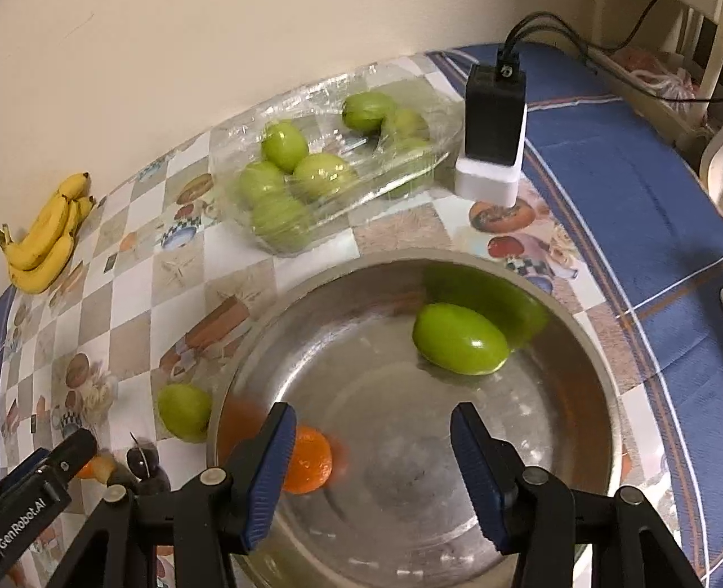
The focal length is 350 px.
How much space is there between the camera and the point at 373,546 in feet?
0.540

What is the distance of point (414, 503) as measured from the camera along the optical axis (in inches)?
6.79

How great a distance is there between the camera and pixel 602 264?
20.7cm

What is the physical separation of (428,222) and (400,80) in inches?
7.53

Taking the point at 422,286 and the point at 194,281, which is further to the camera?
the point at 194,281

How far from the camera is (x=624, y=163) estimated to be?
0.240 meters

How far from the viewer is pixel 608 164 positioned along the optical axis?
24.3cm

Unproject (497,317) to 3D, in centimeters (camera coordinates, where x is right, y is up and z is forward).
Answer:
(8.2, -1.3, 19.8)

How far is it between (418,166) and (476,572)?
0.268 metres

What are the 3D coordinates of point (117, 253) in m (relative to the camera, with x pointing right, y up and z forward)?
(-0.290, 0.054, 0.336)

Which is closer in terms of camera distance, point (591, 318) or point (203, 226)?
point (591, 318)

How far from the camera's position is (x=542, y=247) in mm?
223

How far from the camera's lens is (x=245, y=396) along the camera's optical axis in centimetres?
20.1

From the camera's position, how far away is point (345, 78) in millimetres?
282

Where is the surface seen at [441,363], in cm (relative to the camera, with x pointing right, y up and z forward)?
(4.5, -3.9, 18.8)

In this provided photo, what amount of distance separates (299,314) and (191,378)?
112 mm

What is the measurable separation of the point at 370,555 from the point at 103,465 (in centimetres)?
23.2

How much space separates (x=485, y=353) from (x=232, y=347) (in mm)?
178

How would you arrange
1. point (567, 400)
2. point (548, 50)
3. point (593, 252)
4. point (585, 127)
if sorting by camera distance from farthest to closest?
point (548, 50) > point (585, 127) > point (593, 252) > point (567, 400)

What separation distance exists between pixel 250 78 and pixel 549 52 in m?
0.408

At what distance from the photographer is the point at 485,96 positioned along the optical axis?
0.178m

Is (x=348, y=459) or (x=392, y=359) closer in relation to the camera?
(x=348, y=459)

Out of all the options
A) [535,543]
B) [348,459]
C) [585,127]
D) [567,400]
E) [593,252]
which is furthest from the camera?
[585,127]
